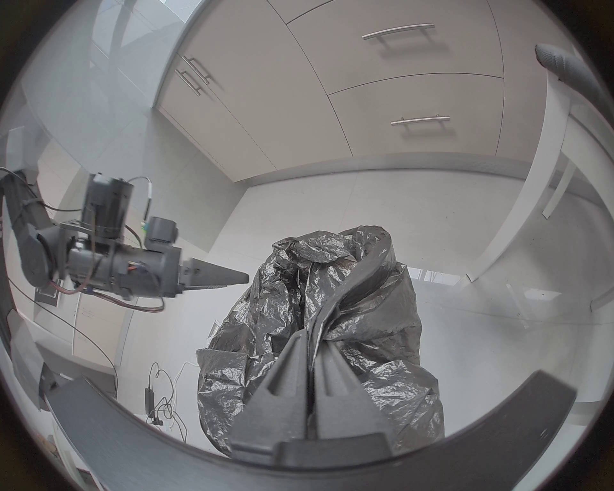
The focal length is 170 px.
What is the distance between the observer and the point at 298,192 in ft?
2.482

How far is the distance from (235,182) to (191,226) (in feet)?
1.290

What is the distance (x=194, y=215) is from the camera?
0.802 meters

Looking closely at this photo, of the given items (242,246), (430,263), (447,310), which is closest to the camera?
(447,310)

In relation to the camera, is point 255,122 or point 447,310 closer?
point 447,310

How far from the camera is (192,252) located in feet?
2.774

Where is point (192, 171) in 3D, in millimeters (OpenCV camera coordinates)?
(-619, -403, 746)

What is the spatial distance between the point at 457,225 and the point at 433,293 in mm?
201

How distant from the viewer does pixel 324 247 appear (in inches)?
7.56

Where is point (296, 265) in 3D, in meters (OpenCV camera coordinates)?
(-0.013, 0.025, 0.213)

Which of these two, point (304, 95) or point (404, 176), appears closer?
point (304, 95)

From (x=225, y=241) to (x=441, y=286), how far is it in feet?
3.137

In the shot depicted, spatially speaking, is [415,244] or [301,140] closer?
[415,244]

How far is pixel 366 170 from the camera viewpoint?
60.9 cm

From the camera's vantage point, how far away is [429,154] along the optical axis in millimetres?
407

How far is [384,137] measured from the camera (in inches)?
15.98

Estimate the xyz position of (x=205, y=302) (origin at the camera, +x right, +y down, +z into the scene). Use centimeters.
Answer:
(-49.3, 27.7, 70.9)

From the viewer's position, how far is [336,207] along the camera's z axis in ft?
1.944

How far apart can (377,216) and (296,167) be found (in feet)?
1.532

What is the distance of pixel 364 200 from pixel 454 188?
0.989 feet

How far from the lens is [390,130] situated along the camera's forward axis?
1.238 ft

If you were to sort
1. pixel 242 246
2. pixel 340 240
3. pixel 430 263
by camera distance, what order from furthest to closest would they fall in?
1. pixel 242 246
2. pixel 430 263
3. pixel 340 240

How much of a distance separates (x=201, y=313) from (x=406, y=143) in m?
1.049
